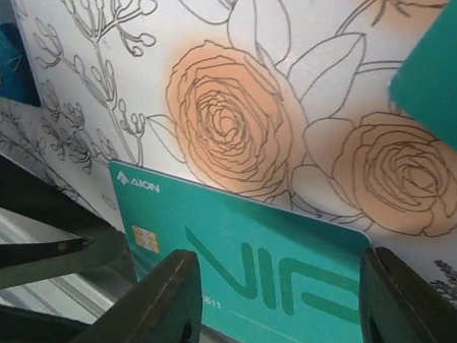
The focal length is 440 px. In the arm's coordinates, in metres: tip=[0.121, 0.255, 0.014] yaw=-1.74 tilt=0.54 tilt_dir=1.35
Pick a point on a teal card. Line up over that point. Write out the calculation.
Teal card: at (280, 258)
Spot straight below the gripper: (308, 246)
Offset right in the picture ≈ -0.009 m
Offset up in the picture ≈ -0.007 m
Picture right, in the arm's axes = (cos(yaw), sin(yaw)) = (cos(-1.74), sin(-1.74)) = (-0.168, -0.986)
Picture up, in the arm's axes = (-sin(yaw), cos(yaw)) = (0.986, -0.168)
Move = offset right × picture right + offset up × picture up = -0.009 × (-0.168, -0.986) + (-0.007) × (0.986, -0.168) = (-0.005, 0.010) m
New position = tip + move = (0.121, 0.255) + (-0.005, 0.010) = (0.116, 0.265) m
Distance to move = √((-0.005)² + 0.010²) = 0.011 m
Already lined up (within 0.02 m)? 0.011 < 0.02, so yes
